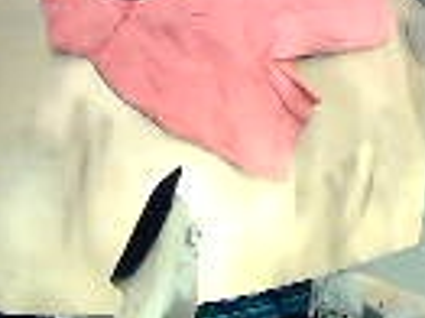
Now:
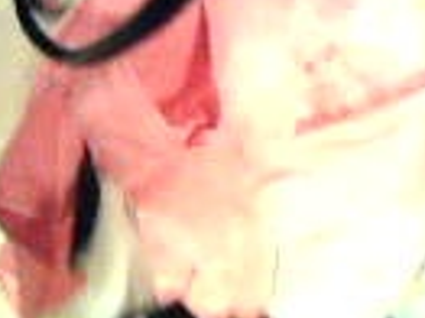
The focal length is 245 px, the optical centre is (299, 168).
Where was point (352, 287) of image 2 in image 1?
[256, 182]
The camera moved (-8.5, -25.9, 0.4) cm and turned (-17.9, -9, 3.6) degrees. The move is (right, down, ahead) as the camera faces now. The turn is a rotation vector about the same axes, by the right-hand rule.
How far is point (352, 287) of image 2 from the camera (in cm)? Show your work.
Same point in image 1: (256, 182)
Lens distortion: too large to triangulate
Depth ~ 33.2 cm
